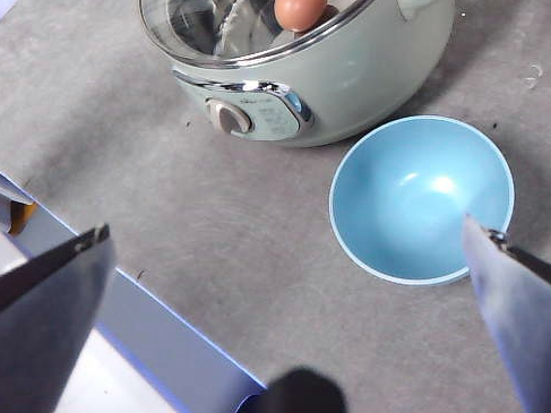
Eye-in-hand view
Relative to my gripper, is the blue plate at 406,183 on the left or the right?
Confirmed: right.

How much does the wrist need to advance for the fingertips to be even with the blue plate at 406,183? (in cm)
Roughly 23.1 cm ahead of the tips.

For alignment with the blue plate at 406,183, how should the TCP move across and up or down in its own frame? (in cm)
Move the gripper 8.6 cm right and 9.8 cm down.

